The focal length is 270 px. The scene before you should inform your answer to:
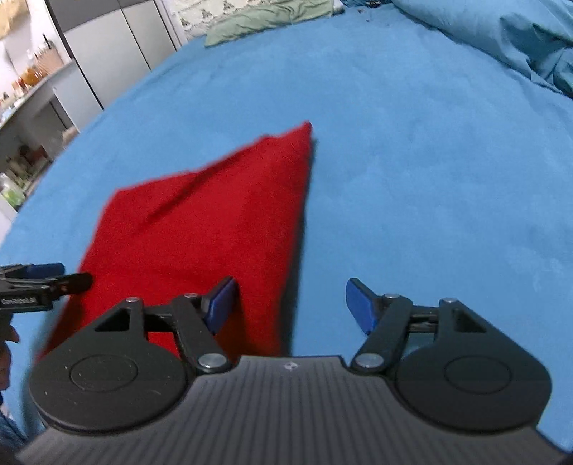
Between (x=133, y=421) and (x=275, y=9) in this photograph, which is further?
(x=275, y=9)

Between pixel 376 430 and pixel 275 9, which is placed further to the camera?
pixel 275 9

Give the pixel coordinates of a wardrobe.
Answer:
(104, 47)

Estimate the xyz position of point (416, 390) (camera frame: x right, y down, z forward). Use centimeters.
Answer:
(2.8, 3.5, 4.8)

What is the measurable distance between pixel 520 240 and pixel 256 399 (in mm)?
239

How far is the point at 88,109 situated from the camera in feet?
3.340

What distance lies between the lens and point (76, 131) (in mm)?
932

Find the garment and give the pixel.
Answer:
(201, 222)

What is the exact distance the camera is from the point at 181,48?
115.2 cm

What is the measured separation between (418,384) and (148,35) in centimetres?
181.7

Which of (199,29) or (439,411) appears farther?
(199,29)

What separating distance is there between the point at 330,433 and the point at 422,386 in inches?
0.96

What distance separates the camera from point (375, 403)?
47mm

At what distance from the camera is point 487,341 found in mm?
58

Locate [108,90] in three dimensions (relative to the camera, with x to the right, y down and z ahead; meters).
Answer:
(-1.109, -0.884, 1.158)

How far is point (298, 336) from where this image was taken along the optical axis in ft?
0.529

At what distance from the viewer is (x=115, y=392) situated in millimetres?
43

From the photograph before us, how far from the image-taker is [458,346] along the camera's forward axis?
0.059m

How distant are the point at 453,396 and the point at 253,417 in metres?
0.044
